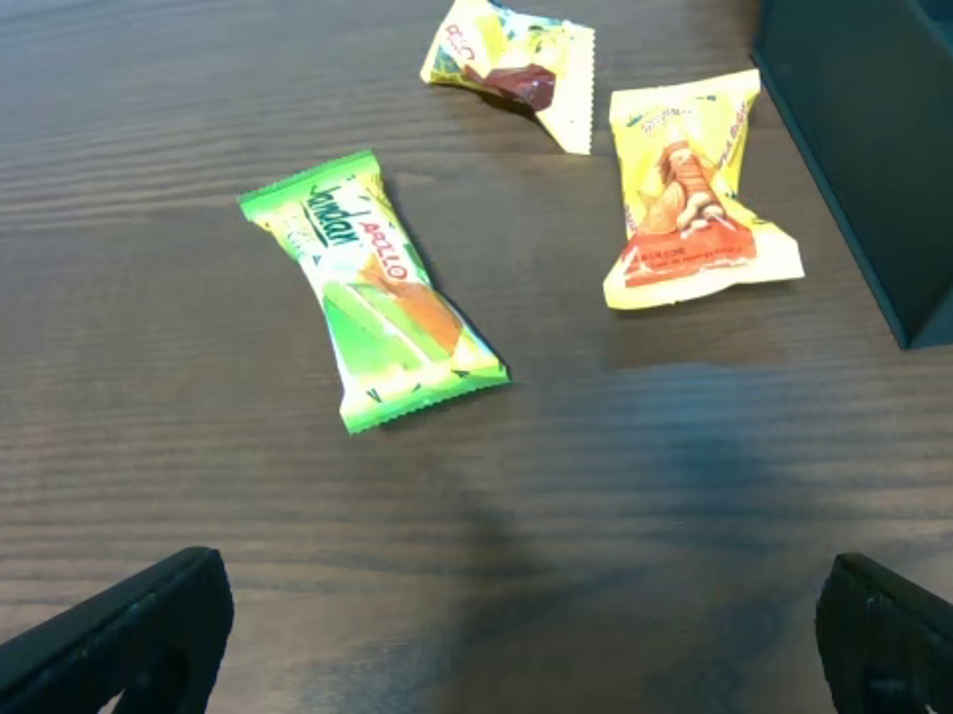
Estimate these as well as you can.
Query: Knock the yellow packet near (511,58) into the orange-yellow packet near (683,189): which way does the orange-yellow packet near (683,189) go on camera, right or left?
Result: right
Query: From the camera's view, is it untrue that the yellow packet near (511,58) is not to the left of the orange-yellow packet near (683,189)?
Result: yes
